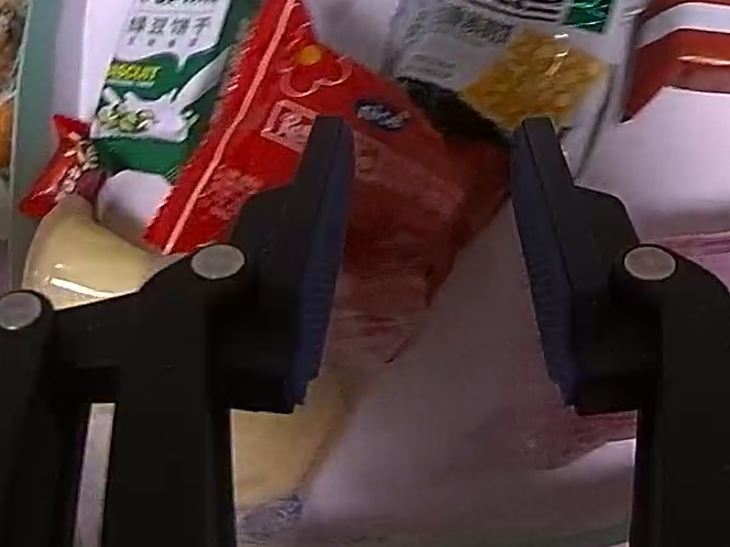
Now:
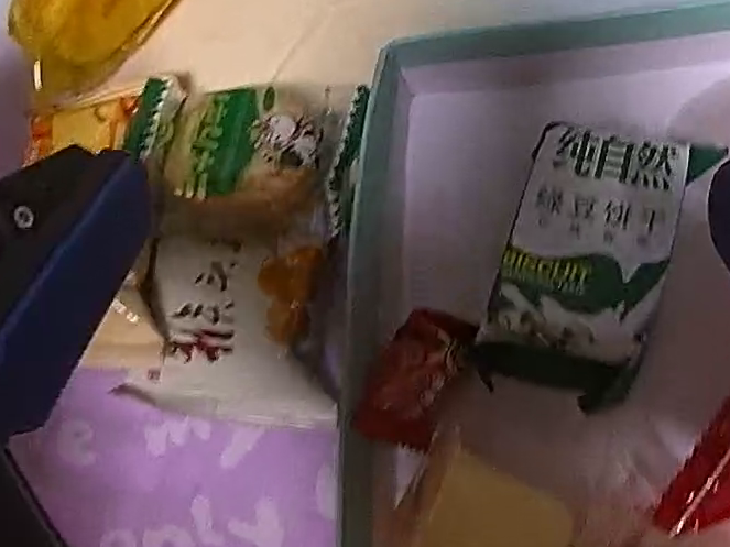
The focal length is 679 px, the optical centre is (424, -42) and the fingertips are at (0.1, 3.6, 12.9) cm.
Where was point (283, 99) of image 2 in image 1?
out of view
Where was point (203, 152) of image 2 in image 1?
out of view
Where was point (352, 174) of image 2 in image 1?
[25, 34]
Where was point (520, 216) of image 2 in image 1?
[119, 39]
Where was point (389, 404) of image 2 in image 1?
[43, 192]
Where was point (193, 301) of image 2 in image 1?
out of view
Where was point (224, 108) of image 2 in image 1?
out of view
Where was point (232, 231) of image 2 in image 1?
out of view
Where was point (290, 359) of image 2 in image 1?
out of view
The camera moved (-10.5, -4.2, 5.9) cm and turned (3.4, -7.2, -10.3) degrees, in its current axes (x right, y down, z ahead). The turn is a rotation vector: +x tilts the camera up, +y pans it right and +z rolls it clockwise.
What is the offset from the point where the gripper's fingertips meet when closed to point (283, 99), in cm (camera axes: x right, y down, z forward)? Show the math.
Same point in image 1: out of view, so can't triangulate
Depth ≈ 20.2 cm
Right of the camera = (x - centre x) * depth / focal length = (283 - 424) * 20.2 / 679 = -4.2 cm
Down from the camera = (y - centre y) * depth / focal length = (99 - (-42)) * 20.2 / 679 = 4.2 cm
From the fingertips = (right, down, depth) - fingertips = (-4.2, 4.2, 20.2) - (0.1, 3.6, 12.9) = (-4.3, 0.6, 7.3) cm
Between the fingers? no
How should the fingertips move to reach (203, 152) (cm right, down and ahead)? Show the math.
Same point in image 1: out of view, so can't triangulate
Depth ≈ 18.3 cm
Right of the camera ≈ -6.4 cm
Down from the camera ≈ 5.6 cm
From the fingertips = (right, down, depth) - fingertips = (-6.4, 5.6, 18.3) - (0.1, 3.6, 12.9) = (-6.5, 2.0, 5.4) cm
Between the fingers? no
